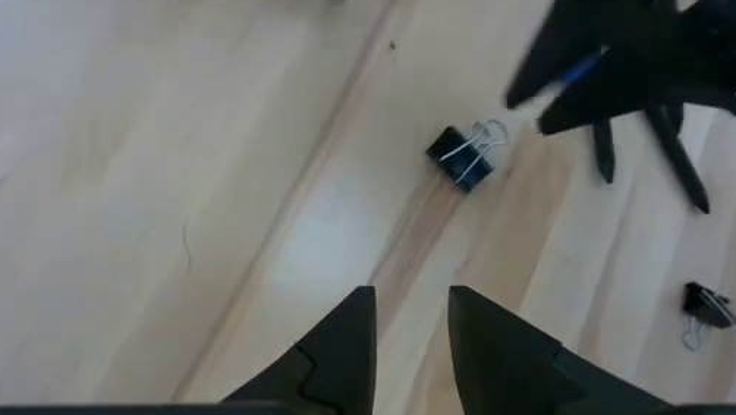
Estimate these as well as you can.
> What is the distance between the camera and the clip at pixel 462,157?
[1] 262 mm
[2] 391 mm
1
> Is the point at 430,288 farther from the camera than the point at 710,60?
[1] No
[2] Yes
2
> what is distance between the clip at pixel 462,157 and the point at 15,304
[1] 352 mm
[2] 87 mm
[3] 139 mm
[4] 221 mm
4
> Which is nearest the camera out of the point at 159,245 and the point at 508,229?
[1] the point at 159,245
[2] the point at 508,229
1
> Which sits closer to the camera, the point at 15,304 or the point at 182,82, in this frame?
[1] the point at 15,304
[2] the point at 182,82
1
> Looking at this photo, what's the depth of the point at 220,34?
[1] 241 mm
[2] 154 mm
1
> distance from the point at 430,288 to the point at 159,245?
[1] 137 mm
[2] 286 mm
1
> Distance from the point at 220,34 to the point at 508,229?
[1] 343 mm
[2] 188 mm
2
